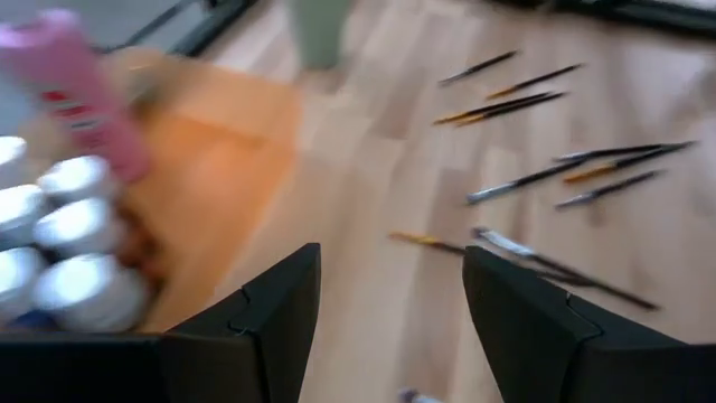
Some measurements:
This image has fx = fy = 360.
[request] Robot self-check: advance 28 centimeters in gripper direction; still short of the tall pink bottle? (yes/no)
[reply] no
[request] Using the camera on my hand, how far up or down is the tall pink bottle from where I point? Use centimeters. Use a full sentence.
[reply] The up/down offset of the tall pink bottle from the tool axis, in the gripper's own frame, is 6.5 centimeters up.
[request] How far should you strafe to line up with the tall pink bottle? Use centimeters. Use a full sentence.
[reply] Lining my fingers up with the tall pink bottle takes a sideways move of 20.9 centimeters to the left.
